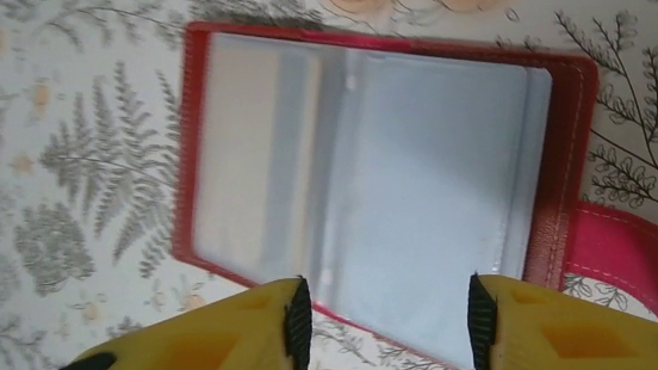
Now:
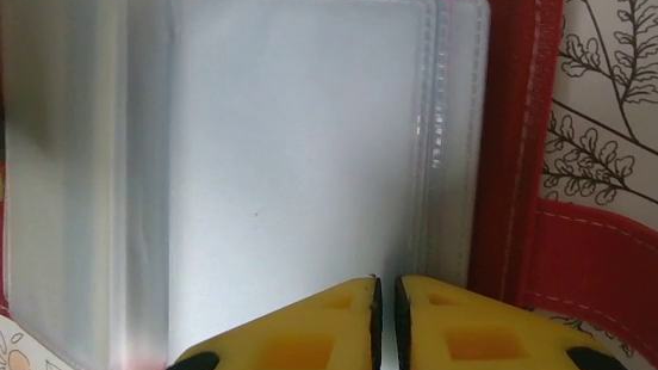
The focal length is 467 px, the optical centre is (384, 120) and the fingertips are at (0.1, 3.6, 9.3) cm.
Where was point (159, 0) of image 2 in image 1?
[344, 62]
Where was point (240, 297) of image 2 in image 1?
[382, 256]
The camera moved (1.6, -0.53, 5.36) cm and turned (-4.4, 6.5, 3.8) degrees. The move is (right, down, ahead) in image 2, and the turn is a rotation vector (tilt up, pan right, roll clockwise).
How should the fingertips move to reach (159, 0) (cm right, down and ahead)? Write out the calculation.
In image 1: (344, 62)
Lens distortion: small
Corrected for the turn = (344, 62) rotated by (4.4, -6.5, -3.8) degrees = (284, 29)
Parallax in x = 284 - 159 = 125 px
Pixels from centre = 284 - 384 = -100 px
Depth = (focal length × move right - pixels from centre × move ahead) / parallax = (467 × 1.6 - (-100) × 5.36) / 125 = (747.2 - (-536)) / 125 = 1283.2 / 125 = 10.3 cm
Right of the camera = (x - centre x) × depth / focal length = (159 - 384) × 10.3 / 467 = -5.0 cm
Down from the camera = (y - centre y) × depth / focal length = (0 - 120) × 10.3 / 467 = -2.6 cm
Offset = (right, down, depth) - fingertips = (-5.0, -2.6, 10.3) - (0.1, 3.6, 9.3) = (-5.1, -6.2, 1.0) cm
Would the fingertips close on that exact spot? no
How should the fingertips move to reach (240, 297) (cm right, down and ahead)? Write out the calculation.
In image 1: (382, 256)
Lens distortion: small
Corrected for the turn = (382, 256) rotated by (4.4, -6.5, -3.8) degrees = (337, 220)
Parallax in x = 337 - 240 = 97 px
Pixels from centre = 337 - 384 = -47 px
Depth = (focal length × move right - pixels from centre × move ahead) / parallax = (467 × 1.6 - (-47) × 5.36) / 97 = (747.2 - (-251.92)) / 97 = 999.12 / 97 = 10.3 cm
Right of the camera = (x - centre x) × depth / focal length = (240 - 384) × 10.3 / 467 = -3.2 cm
Down from the camera = (y - centre y) × depth / focal length = (297 - 120) × 10.3 / 467 = 3.9 cm
Offset = (right, down, depth) - fingertips = (-3.2, 3.9, 10.3) - (0.1, 3.6, 9.3) = (-3.3, 0.3, 1.0) cm
Would the fingertips close on that exact spot? maybe
